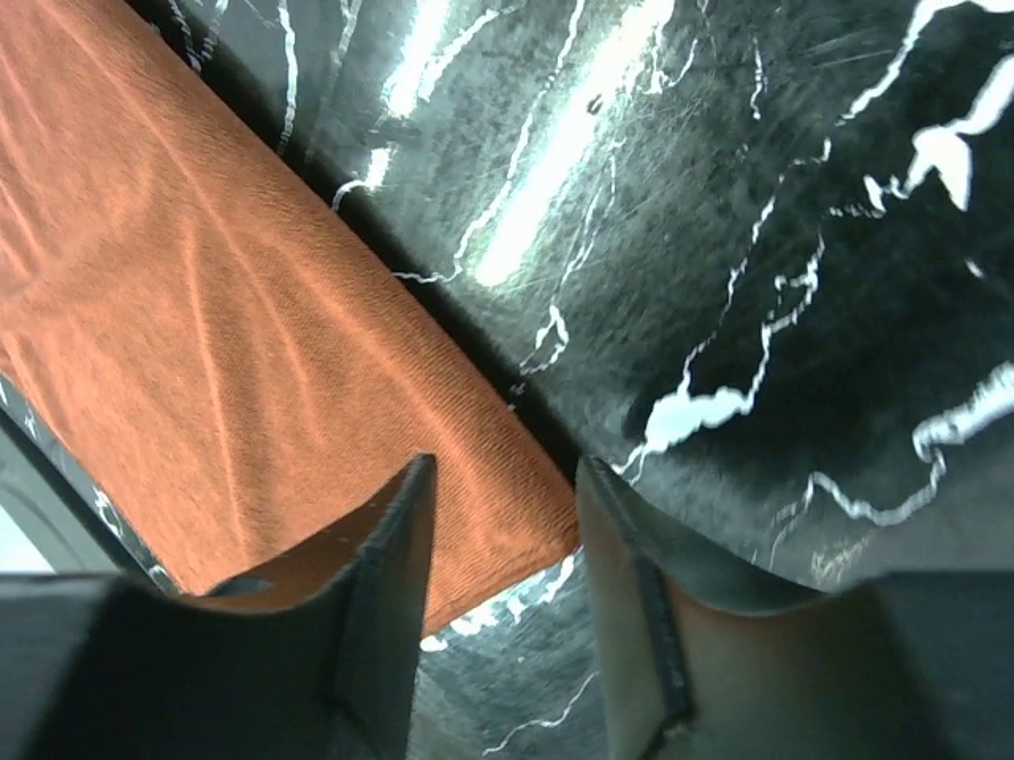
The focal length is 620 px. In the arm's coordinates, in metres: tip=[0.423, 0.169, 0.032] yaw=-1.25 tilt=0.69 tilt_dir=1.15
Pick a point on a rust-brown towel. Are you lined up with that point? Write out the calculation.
Rust-brown towel: at (238, 371)
Where the gripper would land if lowered vertically: (553, 426)
Gap right in the picture ~ -0.131 m
Gap up in the picture ~ -0.010 m, after correcting for the viewing angle (in raw pixels, the point is above the landing spot)
Picture right, in the arm's axes = (cos(yaw), sin(yaw)) = (cos(-1.25), sin(-1.25)) = (0.315, -0.949)
Picture up, in the arm's axes = (-sin(yaw), cos(yaw)) = (0.949, 0.315)
Move = gap right * picture right + gap up * picture up = -0.131 * (0.315, -0.949) + (-0.010) * (0.949, 0.315) = (-0.051, 0.121) m
Target = tip + move = (0.423, 0.169) + (-0.051, 0.121) = (0.372, 0.290) m
Length of the move = sqrt((-0.051)**2 + 0.121**2) = 0.131 m
Lined up (within 0.02 m)? 0.131 >= 0.02, so no
